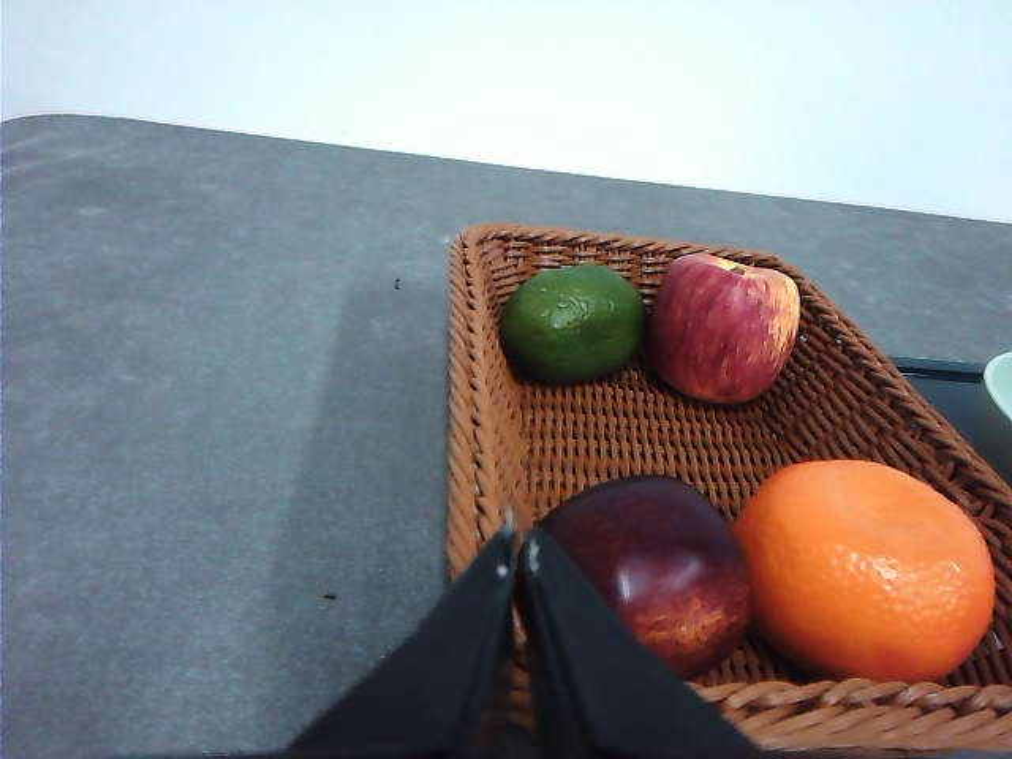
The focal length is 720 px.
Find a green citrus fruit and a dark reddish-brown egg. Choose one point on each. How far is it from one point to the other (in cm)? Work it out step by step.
Green citrus fruit: at (573, 323), depth ~ 33.5 cm
Dark reddish-brown egg: at (664, 570), depth ~ 19.5 cm
Difference in the image plane ~ 7.9 cm
Depth difference = 33.5 - 19.5 = 14.0 cm
Distance = sqrt(difference in the image plane**2 + depth difference**2) = sqrt(7.9**2 + 14.0**2) = 16.1 cm
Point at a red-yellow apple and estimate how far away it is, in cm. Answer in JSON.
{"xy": [725, 326], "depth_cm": 33.3}
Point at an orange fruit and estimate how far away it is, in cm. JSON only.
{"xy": [865, 566], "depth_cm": 20.8}
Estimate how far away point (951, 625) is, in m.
0.202
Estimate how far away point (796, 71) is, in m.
0.682
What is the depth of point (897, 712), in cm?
17.2
